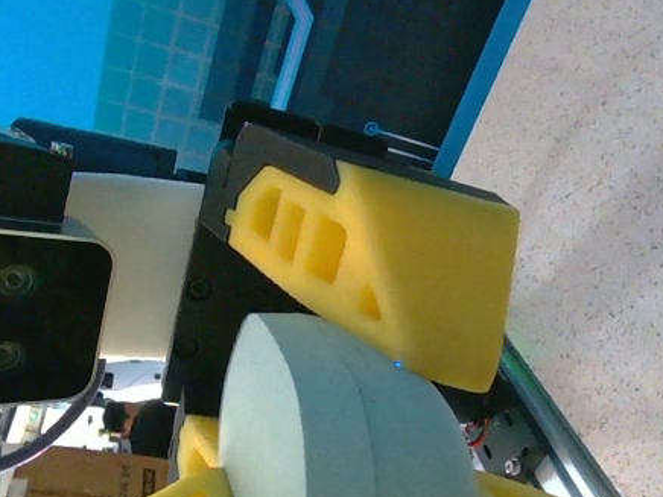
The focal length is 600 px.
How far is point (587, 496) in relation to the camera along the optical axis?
0.416 m

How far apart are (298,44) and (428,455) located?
67.0 cm

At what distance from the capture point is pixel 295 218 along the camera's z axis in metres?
0.110

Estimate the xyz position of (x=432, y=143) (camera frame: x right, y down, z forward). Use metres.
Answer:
(0.131, -0.135, 0.779)

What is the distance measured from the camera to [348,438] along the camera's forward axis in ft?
0.236

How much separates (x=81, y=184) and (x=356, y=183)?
9.0cm

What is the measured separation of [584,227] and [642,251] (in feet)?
0.216

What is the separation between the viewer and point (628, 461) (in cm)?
39.0

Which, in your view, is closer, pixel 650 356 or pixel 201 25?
pixel 650 356

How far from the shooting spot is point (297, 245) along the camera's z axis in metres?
0.108

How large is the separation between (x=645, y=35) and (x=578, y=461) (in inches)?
13.07

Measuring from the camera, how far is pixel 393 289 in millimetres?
89

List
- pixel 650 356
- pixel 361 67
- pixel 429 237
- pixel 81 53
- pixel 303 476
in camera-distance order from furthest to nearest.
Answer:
pixel 361 67 → pixel 81 53 → pixel 650 356 → pixel 429 237 → pixel 303 476

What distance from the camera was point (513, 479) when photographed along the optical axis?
18.64 inches

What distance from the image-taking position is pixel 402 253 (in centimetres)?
9.1

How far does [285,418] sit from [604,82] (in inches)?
20.06

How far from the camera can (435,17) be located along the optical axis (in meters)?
0.704

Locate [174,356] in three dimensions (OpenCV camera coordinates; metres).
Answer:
(-0.041, 0.028, 0.155)

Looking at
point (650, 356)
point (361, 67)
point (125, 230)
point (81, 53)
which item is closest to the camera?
point (125, 230)

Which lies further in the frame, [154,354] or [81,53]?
[81,53]

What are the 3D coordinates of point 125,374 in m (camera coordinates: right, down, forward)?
(-0.174, 0.107, 0.499)

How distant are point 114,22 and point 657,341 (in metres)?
0.597

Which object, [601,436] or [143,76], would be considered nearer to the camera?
[601,436]
